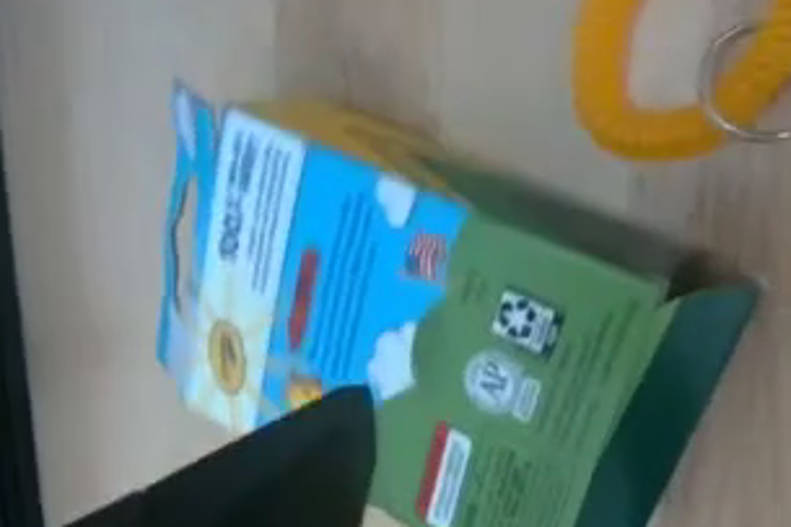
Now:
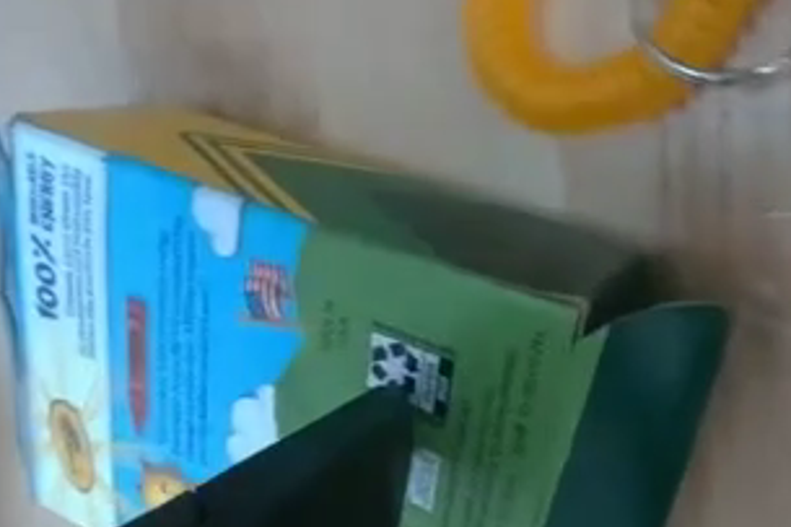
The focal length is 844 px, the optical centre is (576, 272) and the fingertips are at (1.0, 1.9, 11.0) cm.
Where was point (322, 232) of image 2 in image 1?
[479, 217]
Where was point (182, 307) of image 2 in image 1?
[351, 260]
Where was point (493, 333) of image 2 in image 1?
[598, 298]
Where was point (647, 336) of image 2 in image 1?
[705, 306]
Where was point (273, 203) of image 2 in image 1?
[441, 193]
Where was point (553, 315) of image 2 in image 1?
[643, 288]
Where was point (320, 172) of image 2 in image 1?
[468, 173]
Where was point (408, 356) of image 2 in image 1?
[529, 310]
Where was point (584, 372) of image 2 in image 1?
[659, 329]
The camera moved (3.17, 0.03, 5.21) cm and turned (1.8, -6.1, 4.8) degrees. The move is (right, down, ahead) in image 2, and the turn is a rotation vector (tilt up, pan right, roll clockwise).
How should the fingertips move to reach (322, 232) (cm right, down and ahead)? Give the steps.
In image 1: (479, 217)
Lens distortion: small
With the camera's turn undone = (479, 217) rotated by (-1.8, 6.1, -4.8) degrees = (566, 248)
Disparity in x = 566 - 322 = 244 px
Pixels from centre = 566 - 576 = -10 px
Depth = (focal length · move right - pixels from centre · move ahead) / disparity = (844 · 3.17 - (-10) · 5.21) / 244 = (2675.48 - (-52.1)) / 244 = 2727.58 / 244 = 11.2 cm
Right of the camera = (x - centre x) · depth / focal length = (322 - 576) · 11.2 / 844 = -3.4 cm
Down from the camera = (y - centre y) · depth / focal length = (232 - 272) · 11.2 / 844 = -0.5 cm
From the fingertips = (right, down, depth) - fingertips = (-3.4, -0.5, 11.2) - (1.0, 1.9, 11.0) = (-4.4, -2.4, 0.2) cm
Would the fingertips close on that exact spot? no
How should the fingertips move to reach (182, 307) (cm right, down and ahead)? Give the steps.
In image 1: (351, 260)
Lens distortion: small
With the camera's turn undone = (351, 260) rotated by (-1.8, 6.1, -4.8) degrees = (446, 301)
Disparity in x = 446 - 182 = 264 px
Pixels from centre = 446 - 576 = -130 px
Depth = (focal length · move right - pixels from centre · move ahead) / disparity = (844 · 3.17 - (-130) · 5.21) / 264 = (2675.48 - (-677.3)) / 264 = 3352.78 / 264 = 12.7 cm
Right of the camera = (x - centre x) · depth / focal length = (182 - 576) · 12.7 / 844 = -5.9 cm
Down from the camera = (y - centre y) · depth / focal length = (307 - 272) · 12.7 / 844 = 0.5 cm
From the fingertips = (right, down, depth) - fingertips = (-5.9, 0.5, 12.7) - (1.0, 1.9, 11.0) = (-6.9, -1.4, 1.7) cm
Would the fingertips close on that exact spot? no
